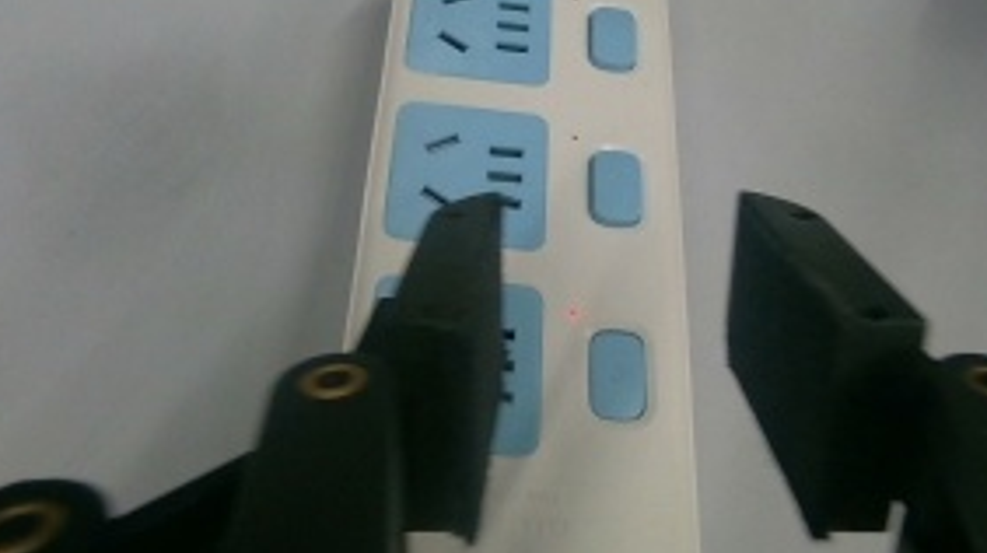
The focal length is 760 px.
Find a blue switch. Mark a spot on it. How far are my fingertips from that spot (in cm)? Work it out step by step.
Where the fingertips would meet: pixel (618, 250), depth ~ 11.2 cm
Blue switch: pixel (617, 355), depth ~ 15.3 cm
Forward = object depth - fingertip depth = 15.3 - 11.2 = 4.1 cm
Right of the fingertips ~ 0.4 cm
Down from the fingertips ~ 2.4 cm
Distance = sqrt(forward**2 + right**2 + down**2) = sqrt(4.1**2 + 0.4**2 + 2.4**2) = 4.8 cm
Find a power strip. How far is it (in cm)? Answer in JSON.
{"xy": [526, 89], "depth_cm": 17.8}
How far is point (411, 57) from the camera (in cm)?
17.7
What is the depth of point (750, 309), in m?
0.095
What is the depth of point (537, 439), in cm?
14.4
